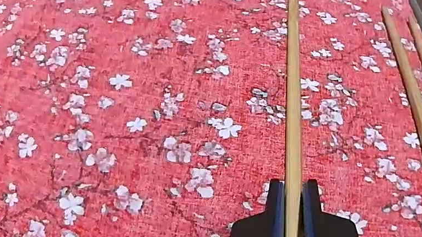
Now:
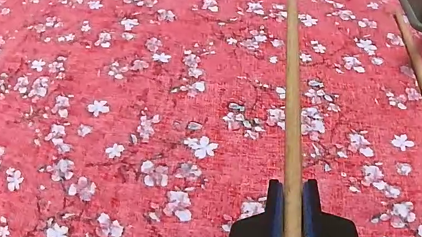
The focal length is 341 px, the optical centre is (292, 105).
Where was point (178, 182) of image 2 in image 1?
[201, 159]
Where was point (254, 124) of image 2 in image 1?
[276, 110]
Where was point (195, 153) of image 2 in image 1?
[219, 133]
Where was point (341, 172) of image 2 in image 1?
[357, 163]
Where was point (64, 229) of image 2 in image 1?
[78, 199]
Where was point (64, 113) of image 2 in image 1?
[84, 83]
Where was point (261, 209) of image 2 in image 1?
hidden
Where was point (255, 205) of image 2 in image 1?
hidden
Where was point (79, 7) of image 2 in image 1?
out of view
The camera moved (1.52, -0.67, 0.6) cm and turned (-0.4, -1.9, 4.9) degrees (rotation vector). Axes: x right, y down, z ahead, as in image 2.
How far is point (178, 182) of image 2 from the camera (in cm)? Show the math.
Same point in image 1: (201, 159)
Lens distortion: too large to triangulate
Estimated depth ≈ 12.7 cm
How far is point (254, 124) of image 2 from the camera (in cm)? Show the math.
Same point in image 1: (276, 110)
Lens distortion: small
With the camera's turn undone = (276, 110) rotated by (0.4, 1.9, -4.9) degrees = (288, 108)
Parallax in x = 288 − 254 = 34 px
Pixels from centre = 288 − 292 = -4 px
Depth = (focal length × move right − pixels from centre × move ahead) / parallax = (341 × 1.52 − (-4) × 0.6) / 34 = (518.32 − (-2.4)) / 34 = 520.72 / 34 = 15.3 cm
